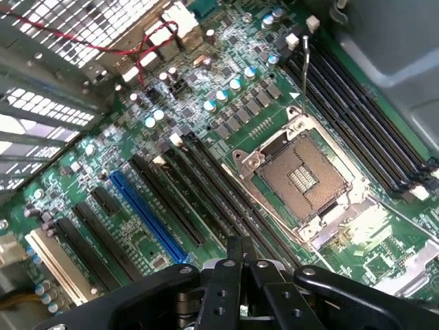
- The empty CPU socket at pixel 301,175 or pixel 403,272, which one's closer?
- pixel 403,272
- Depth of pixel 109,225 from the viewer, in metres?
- around 0.227 m
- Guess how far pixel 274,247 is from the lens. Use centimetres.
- around 21.6 cm
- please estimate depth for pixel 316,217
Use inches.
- around 8.4 in
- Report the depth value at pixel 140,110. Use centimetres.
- around 22.7 cm
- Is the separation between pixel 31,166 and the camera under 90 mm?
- no
